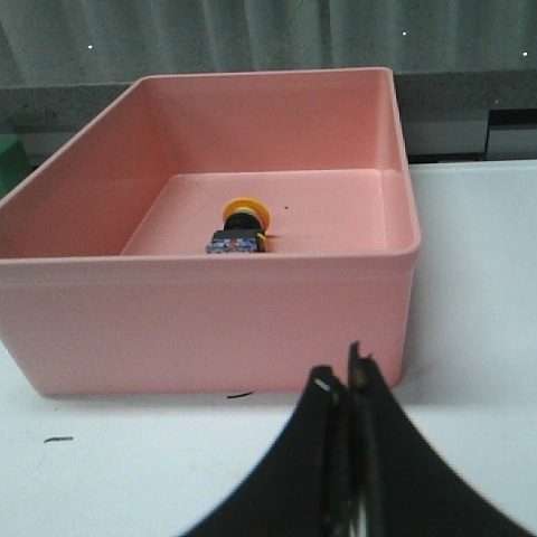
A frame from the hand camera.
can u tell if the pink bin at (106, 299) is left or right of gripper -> Left.
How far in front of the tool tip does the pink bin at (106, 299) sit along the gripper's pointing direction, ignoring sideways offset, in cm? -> 15.4 cm.
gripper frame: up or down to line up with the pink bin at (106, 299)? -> Down.
